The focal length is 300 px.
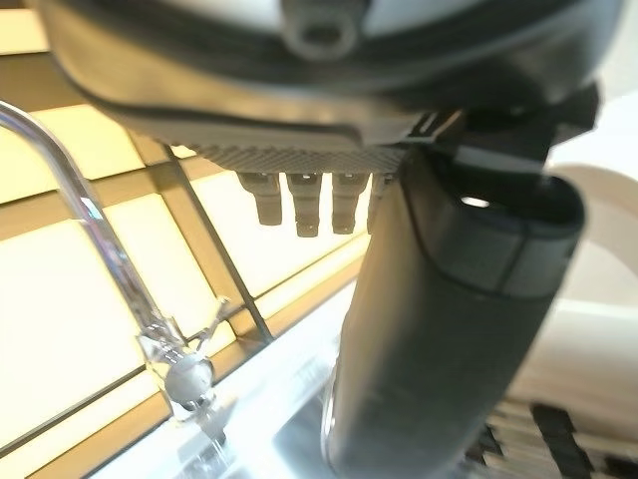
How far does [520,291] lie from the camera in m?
0.047

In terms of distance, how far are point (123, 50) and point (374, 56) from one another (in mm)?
43

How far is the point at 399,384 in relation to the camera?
0.217 feet

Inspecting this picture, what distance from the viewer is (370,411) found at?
7.5 centimetres

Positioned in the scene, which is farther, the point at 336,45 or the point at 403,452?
the point at 403,452

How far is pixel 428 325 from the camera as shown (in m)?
0.055

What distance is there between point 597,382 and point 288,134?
301 millimetres

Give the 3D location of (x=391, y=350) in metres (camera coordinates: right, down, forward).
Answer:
(0.012, 0.021, 0.063)

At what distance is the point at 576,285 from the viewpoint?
30.4cm

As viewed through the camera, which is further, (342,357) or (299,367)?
(299,367)

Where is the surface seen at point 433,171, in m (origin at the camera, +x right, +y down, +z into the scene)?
(0.018, -0.014, 0.053)

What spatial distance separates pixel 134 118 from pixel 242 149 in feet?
0.080

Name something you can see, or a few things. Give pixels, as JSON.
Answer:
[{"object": "slim chrome tap", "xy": [109, 245]}]

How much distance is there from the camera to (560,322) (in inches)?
11.55

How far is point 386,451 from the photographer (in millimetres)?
80

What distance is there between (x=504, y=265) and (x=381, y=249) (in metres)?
0.024

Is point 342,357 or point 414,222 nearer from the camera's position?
point 414,222

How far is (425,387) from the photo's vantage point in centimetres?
6.3
